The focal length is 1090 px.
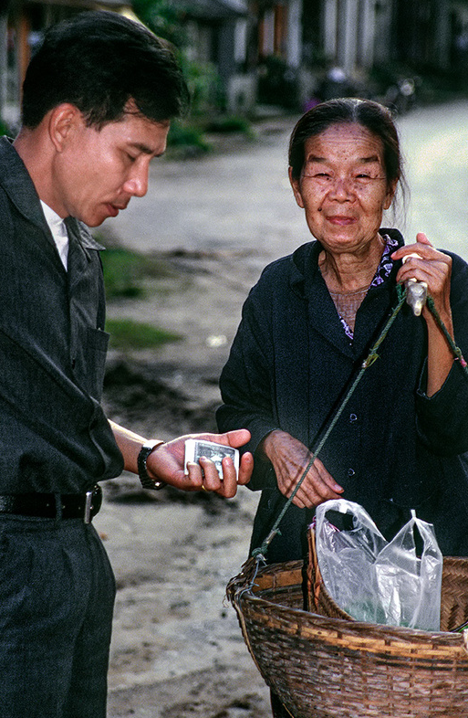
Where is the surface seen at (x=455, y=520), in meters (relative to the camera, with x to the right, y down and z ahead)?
(0.48, 0.35, 2.36)

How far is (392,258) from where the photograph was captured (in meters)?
2.12

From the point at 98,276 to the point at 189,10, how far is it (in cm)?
2765

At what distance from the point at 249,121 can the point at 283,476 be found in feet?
86.2

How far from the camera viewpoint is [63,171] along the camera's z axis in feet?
6.41

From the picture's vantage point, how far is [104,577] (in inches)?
83.8

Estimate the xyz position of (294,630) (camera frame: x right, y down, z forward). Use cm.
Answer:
(10, 45, 183)

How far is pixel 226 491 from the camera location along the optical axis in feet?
7.08

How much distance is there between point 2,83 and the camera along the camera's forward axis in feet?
51.1

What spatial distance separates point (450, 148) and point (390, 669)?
21967 mm

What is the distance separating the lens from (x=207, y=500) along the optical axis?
17.8 ft

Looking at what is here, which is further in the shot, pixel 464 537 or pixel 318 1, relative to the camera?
pixel 318 1

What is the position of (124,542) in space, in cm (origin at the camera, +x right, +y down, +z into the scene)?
(-49, 81, 488)

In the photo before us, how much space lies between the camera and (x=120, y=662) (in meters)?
3.87

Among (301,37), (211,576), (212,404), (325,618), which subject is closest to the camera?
(325,618)

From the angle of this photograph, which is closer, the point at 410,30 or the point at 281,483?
the point at 281,483

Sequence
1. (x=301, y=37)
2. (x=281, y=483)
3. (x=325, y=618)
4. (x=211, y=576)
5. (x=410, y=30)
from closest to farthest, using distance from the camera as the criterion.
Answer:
1. (x=325, y=618)
2. (x=281, y=483)
3. (x=211, y=576)
4. (x=301, y=37)
5. (x=410, y=30)

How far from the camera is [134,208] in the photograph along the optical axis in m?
15.0

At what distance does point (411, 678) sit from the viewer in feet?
5.77

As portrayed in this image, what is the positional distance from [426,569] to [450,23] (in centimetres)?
4882

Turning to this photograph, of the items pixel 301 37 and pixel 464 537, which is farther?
pixel 301 37

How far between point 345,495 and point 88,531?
57 centimetres

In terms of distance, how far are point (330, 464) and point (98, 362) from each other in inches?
23.0
